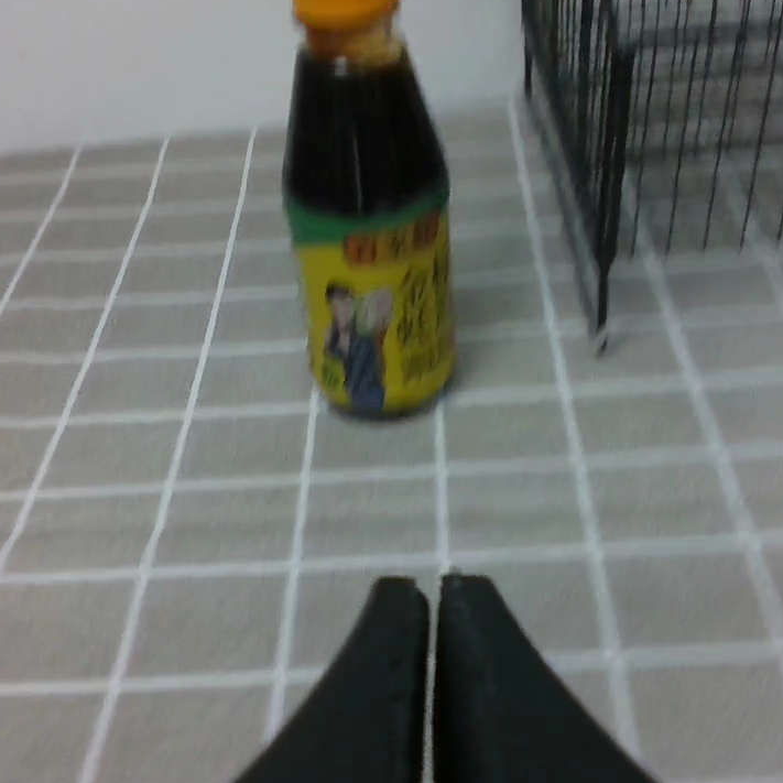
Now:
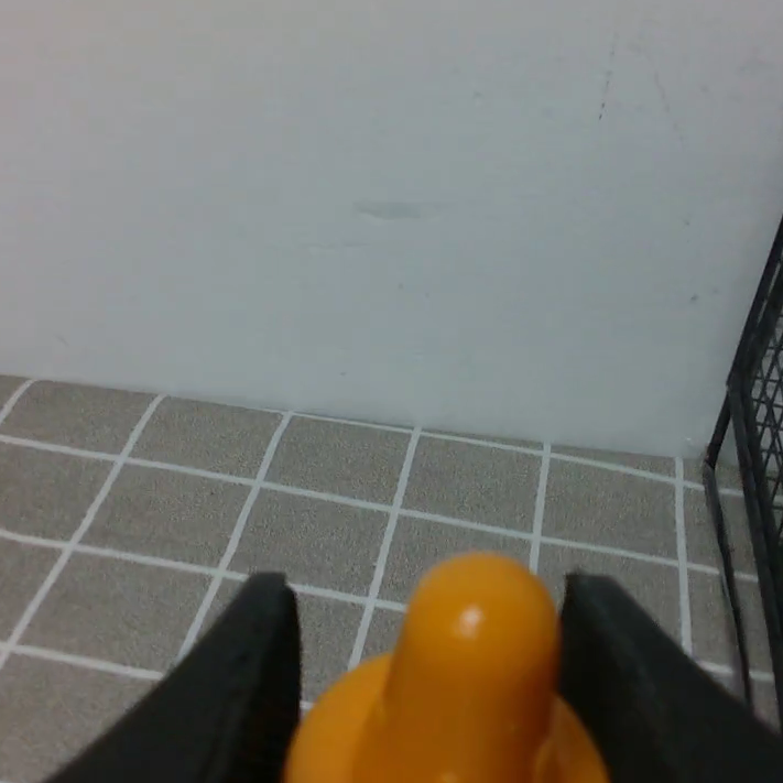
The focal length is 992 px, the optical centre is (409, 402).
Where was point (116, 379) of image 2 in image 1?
[132, 132]
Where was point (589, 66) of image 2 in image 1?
out of view
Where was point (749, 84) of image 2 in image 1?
out of view
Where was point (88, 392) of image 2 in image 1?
[118, 138]
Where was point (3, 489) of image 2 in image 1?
[88, 188]
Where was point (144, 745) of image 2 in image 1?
on the gripper
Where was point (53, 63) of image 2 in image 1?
out of view
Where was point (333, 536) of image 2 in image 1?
hidden
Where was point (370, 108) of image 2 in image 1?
out of view
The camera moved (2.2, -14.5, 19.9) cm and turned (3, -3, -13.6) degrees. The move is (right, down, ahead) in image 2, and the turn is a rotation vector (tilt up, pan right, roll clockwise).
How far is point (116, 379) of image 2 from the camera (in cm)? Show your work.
Same point in image 1: (132, 132)
Lens distortion: small
With the camera's turn undone = (132, 132) rotated by (-3, 3, 13.6) degrees = (253, 140)
Disparity in y = 140 - 379 = -239 px
Pixels from centre = 140 - 402 = -262 px
Depth = (focal length * move down - pixels from centre * move ahead) / disparity = (992 * (-14.5) - (-262) * 19.9) / (-239) = (-14384 - (-5213.8)) / (-239) = -9170.2 / (-239) = 38.4 cm
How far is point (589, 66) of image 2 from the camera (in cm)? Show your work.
Same point in image 1: out of view, so can't triangulate
Estimated depth ≈ 29.0 cm
